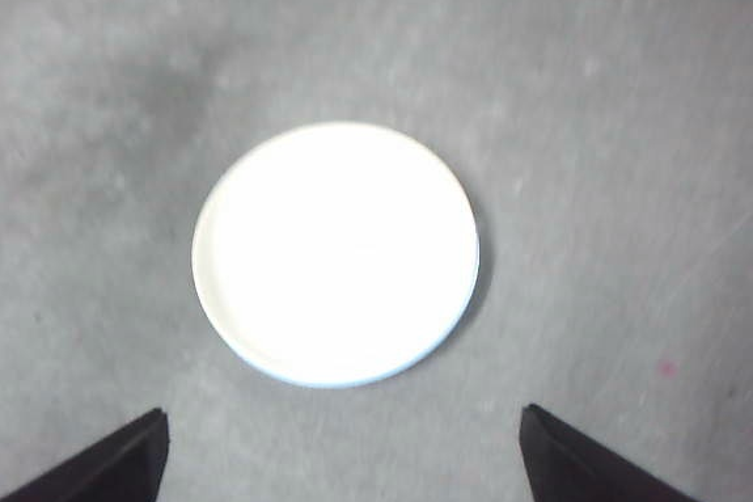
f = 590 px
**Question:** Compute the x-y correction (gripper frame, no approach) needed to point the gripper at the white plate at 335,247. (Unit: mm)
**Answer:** It's 7mm to the left and 64mm down.

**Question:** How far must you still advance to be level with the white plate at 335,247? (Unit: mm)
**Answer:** Looks like 324mm.

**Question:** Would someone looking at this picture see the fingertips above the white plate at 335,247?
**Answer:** No.

